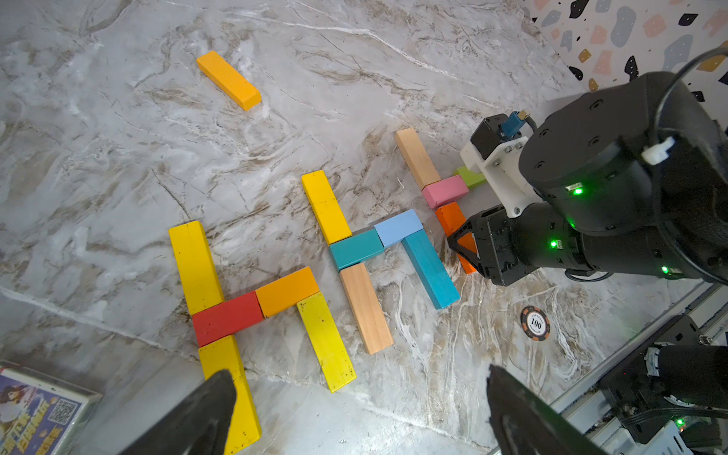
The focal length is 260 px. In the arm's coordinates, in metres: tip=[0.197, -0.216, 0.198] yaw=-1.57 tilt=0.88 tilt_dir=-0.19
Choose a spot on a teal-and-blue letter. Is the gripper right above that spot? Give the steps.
Teal-and-blue letter: pixel (357, 249)
Going straight down, the gripper lands at: (321, 361)
Gap right in the picture ~ 0.036 m
Gap up in the picture ~ 0.112 m
Picture right, in the arm's axes = (cos(yaw), sin(yaw)) = (cos(-1.57), sin(-1.57)) = (0.001, -1.000)
Picture up, in the arm's axes = (-sin(yaw), cos(yaw)) = (1.000, 0.001)
Move = gap right * picture right + gap up * picture up = 0.036 * (0.001, -1.000) + 0.112 * (1.000, 0.001) = (0.112, -0.036) m
New position = tip + move = (0.197, -0.216) + (0.112, -0.036) = (0.309, -0.252) m
Length of the move = sqrt(0.112**2 + (-0.036)**2) = 0.118 m
Lined up (within 0.02 m)? 0.118 >= 0.02, so no
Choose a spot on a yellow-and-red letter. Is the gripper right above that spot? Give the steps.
Yellow-and-red letter: pixel (226, 317)
Going straight down, the gripper lands at: (321, 361)
Gap right in the picture ~ -0.094 m
Gap up in the picture ~ 0.038 m
Picture right, in the arm's axes = (cos(yaw), sin(yaw)) = (cos(-1.57), sin(-1.57)) = (0.001, -1.000)
Picture up, in the arm's axes = (-sin(yaw), cos(yaw)) = (1.000, 0.001)
Move = gap right * picture right + gap up * picture up = -0.094 * (0.001, -1.000) + 0.038 * (1.000, 0.001) = (0.038, 0.094) m
New position = tip + move = (0.197, -0.216) + (0.038, 0.094) = (0.235, -0.122) m
Length of the move = sqrt(0.038**2 + 0.094**2) = 0.101 m
Lined up (within 0.02 m)? 0.101 >= 0.02, so no
